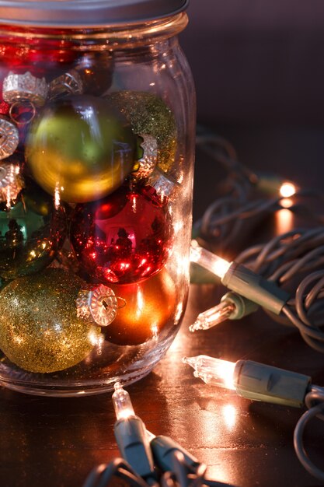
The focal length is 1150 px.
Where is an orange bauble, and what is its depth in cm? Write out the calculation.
Position in the image: (142, 310)
Edges: (113, 342), (171, 278)
Apparent span = √((171 - 113)² + (342 - 278)²) = 86 px
True span ≈ 3.4 cm
Depth = focal length · true span / apparent span = 1150 · 3.4 / 86 = 45.5 cm
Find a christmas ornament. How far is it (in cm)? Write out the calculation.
Position in the image: (80, 148)
Edges: (26, 140), (134, 158)
Apparent span = √((134 - 26)² + (158 - 140)²) = 109 px
True span ≈ 3.9 cm
Depth = focal length · true span / apparent span = 1150 · 3.9 / 109 = 41.1 cm
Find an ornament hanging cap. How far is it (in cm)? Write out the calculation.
Position in the image: (97, 305)
Edges: (76, 300), (123, 305)
Apparent span = √((123 - 76)² + (305 - 300)²) = 47 px
True span ≈ 1.8 cm
Depth = focal length · true span / apparent span = 1150 · 1.8 / 47 = 44.0 cm
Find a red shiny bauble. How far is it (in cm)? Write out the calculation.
Position in the image: (121, 237)
Edges: (70, 237), (171, 236)
Apparent span = √((171 - 70)² + (237 - 236)²) = 101 px
True span ≈ 3.7 cm
Depth = focal length · true span / apparent span = 1150 · 3.7 / 101 = 42.1 cm
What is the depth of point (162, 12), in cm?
41.7
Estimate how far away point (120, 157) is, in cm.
42.1
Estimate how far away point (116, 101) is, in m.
0.43
